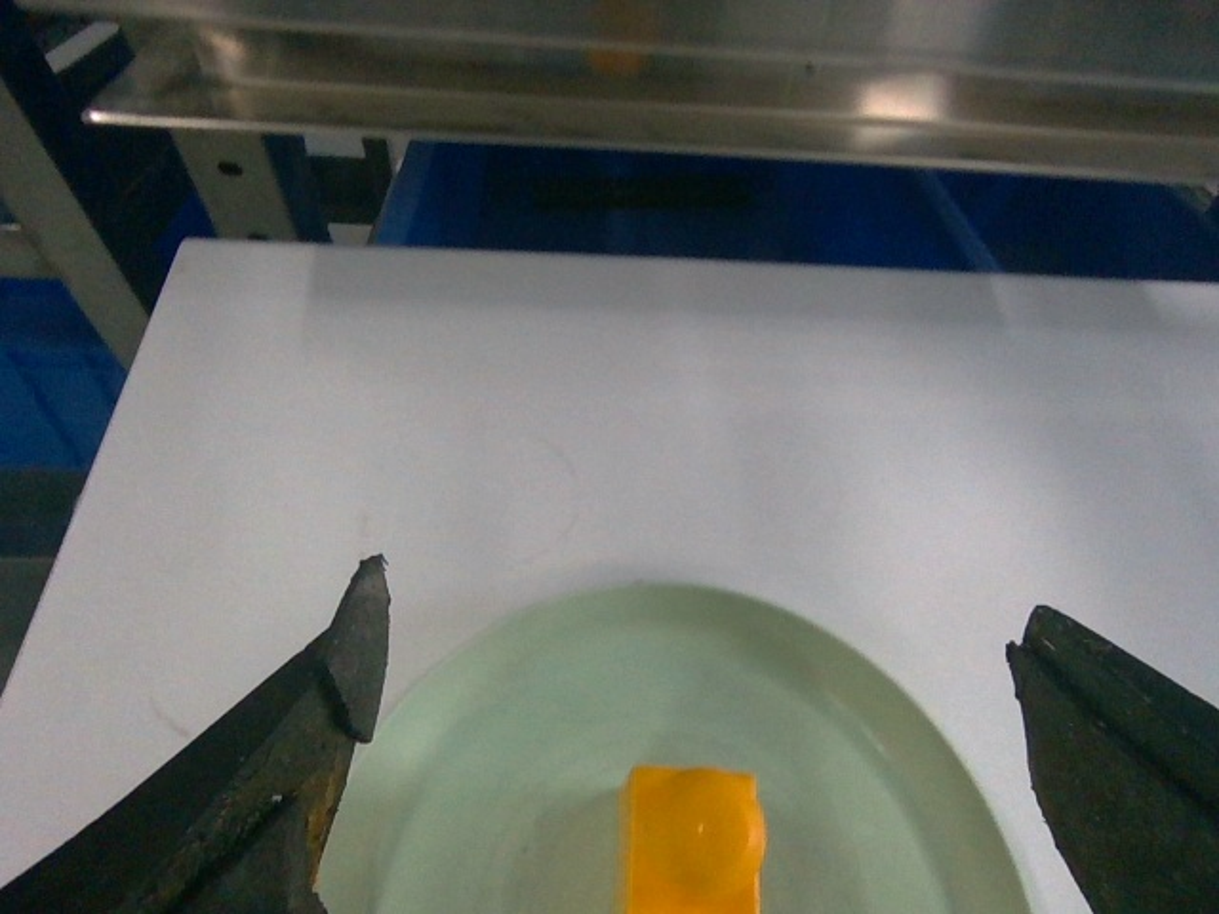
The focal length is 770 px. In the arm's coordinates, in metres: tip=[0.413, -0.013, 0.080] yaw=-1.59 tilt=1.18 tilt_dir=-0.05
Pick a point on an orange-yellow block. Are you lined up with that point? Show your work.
Orange-yellow block: pixel (692, 819)
Spot straight below the gripper: (646, 810)
Error right in the image ≈ 0.010 m
Error up in the image ≈ -0.003 m
Image right, in the arm's axes = (cos(yaw), sin(yaw)) = (cos(-1.59), sin(-1.59)) = (-0.019, -1.000)
Image up, in the arm's axes = (-sin(yaw), cos(yaw)) = (1.000, -0.019)
Move = error right × image right + error up × image up = 0.010 × (-0.019, -1.000) + (-0.003) × (1.000, -0.019) = (-0.003, -0.010) m
Target = tip + move = (0.413, -0.013) + (-0.003, -0.010) = (0.410, -0.023) m
Distance to move = √((-0.003)² + (-0.010)²) = 0.010 m
Lined up (within 0.02 m)? 0.010 < 0.02, so yes
